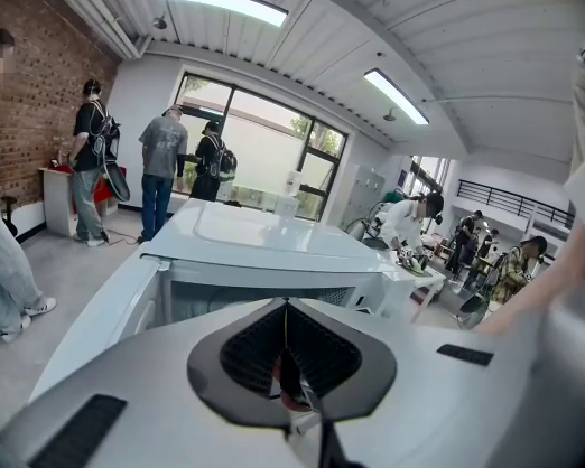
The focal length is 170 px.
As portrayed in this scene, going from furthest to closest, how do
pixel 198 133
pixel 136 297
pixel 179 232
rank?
1. pixel 198 133
2. pixel 179 232
3. pixel 136 297

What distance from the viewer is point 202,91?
7.018ft

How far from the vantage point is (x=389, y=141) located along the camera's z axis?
11.368 ft

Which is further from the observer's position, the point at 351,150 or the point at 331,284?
the point at 351,150

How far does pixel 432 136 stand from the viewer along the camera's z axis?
2511 millimetres

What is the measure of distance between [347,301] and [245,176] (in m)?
3.239

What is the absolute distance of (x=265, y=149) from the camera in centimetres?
300.3

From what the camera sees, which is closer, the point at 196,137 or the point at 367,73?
the point at 367,73

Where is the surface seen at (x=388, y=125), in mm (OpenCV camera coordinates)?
(2040, -2204, 2867)

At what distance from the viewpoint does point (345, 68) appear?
164.1 centimetres

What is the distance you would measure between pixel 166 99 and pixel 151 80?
18.04 inches

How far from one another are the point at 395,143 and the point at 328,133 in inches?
69.55

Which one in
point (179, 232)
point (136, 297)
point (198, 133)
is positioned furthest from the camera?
point (198, 133)

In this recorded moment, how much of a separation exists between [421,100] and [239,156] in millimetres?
3176

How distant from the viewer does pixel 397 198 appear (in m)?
3.940

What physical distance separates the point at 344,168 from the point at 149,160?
3.502m

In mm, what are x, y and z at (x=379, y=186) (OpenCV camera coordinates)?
(1982, -1046, 3527)

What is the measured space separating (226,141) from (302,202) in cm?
205.4

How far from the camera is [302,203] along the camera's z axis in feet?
12.580

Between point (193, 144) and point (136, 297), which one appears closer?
point (136, 297)

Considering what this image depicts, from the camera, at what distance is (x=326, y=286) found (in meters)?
0.248

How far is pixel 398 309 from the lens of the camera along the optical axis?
31.9 cm

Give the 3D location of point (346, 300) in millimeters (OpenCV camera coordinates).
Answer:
(99, 123, 298)
